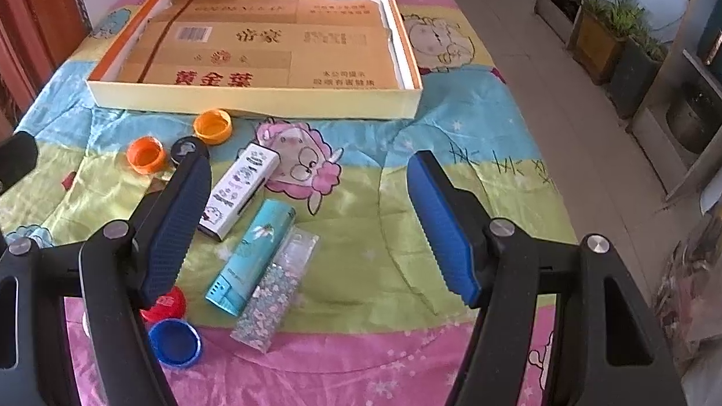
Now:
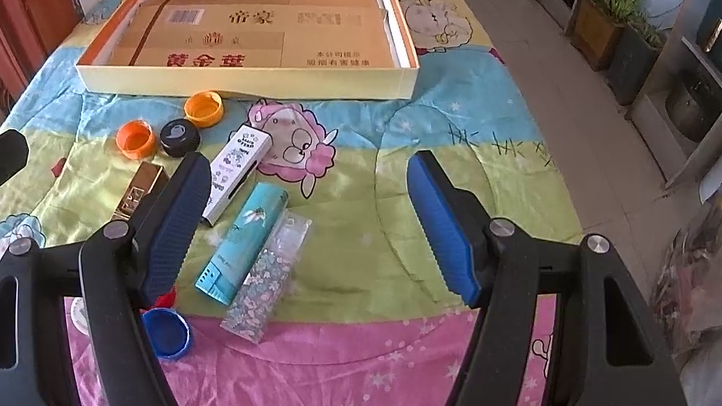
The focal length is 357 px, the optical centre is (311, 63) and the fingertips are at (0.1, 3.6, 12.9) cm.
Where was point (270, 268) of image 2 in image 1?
[279, 281]
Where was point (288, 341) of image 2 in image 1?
[294, 350]
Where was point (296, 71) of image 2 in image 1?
[303, 91]
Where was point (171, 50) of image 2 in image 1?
[179, 67]
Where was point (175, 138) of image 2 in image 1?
[185, 155]
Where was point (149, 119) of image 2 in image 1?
[159, 135]
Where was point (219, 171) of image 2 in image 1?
[229, 188]
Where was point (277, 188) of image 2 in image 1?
[284, 205]
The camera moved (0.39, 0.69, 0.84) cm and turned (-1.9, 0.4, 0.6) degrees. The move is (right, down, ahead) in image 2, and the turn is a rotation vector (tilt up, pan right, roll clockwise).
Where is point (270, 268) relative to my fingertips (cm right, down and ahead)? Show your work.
Same point in image 1: (279, 281)
Lens distortion: too large to triangulate
Depth by eye ≈ 16.5 cm
Right of the camera ≈ -2.1 cm
Down from the camera ≈ 10.8 cm
From the fingertips = (right, down, depth) - fingertips = (-2.1, 10.8, 16.5) - (0.1, 3.6, 12.9) = (-2.2, 7.2, 3.6) cm
If I closed now, would that point be between the fingertips? no
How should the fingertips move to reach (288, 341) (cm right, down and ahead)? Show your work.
Same point in image 1: (294, 350)
Lens distortion: too large to triangulate
Depth by eye ≈ 14.4 cm
Right of the camera ≈ -1.2 cm
Down from the camera ≈ 14.5 cm
From the fingertips = (right, down, depth) - fingertips = (-1.2, 14.5, 14.4) - (0.1, 3.6, 12.9) = (-1.3, 10.9, 1.5) cm
If I closed now, would that point be between the fingertips? no
